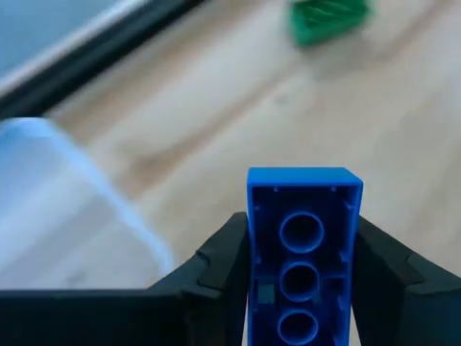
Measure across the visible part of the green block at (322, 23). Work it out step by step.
True size ≈ 5.7 cm
Opposite edges: (292, 23), (360, 23)
Apparent size = 360 - 292 = 68 px
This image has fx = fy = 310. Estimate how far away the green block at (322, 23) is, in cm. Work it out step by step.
Depth = focal length · true size / apparent size = 310 · 5.7 / 68 = 26.0 cm
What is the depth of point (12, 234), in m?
0.21
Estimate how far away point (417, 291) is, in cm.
6.0
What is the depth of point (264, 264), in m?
0.09
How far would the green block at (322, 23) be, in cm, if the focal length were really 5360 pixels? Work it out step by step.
Depth = focal length · true size / apparent size = 5360 · 5.7 / 68 = 449.3 cm
